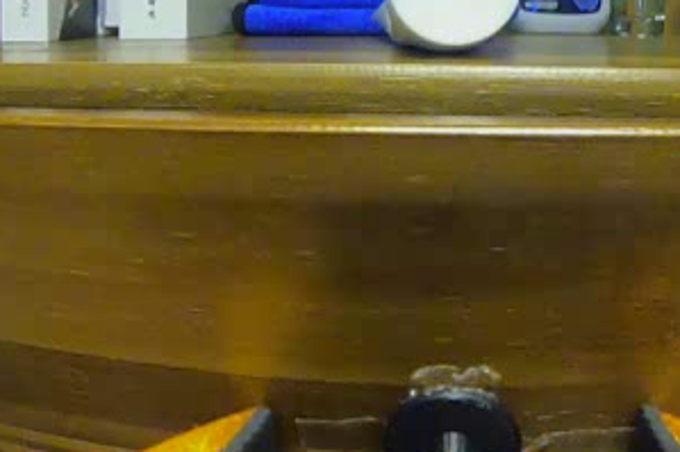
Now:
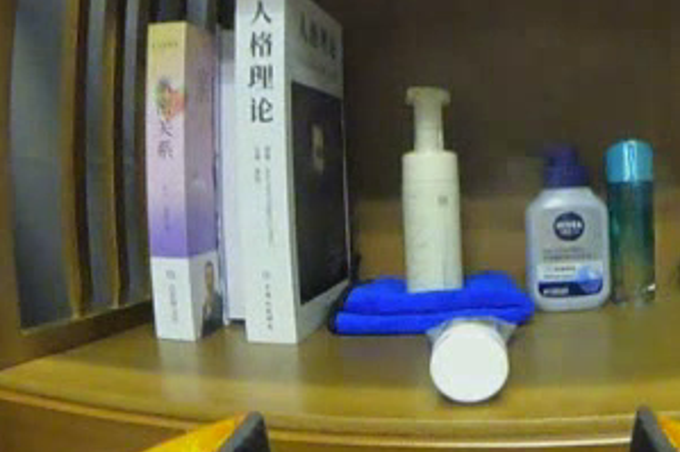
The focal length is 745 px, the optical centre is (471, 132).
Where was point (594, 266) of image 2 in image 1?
out of view
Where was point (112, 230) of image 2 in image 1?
out of view
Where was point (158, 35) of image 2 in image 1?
out of view
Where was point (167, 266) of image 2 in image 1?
out of view
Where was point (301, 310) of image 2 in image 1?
out of view
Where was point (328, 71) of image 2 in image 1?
out of view
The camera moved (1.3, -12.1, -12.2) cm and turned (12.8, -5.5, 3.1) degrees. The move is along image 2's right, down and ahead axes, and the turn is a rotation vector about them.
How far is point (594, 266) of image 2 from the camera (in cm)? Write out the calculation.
Same point in image 1: out of view, so can't triangulate
Depth ≈ 53.0 cm
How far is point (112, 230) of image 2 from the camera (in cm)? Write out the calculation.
Same point in image 1: out of view, so can't triangulate
Depth ≈ 47.1 cm
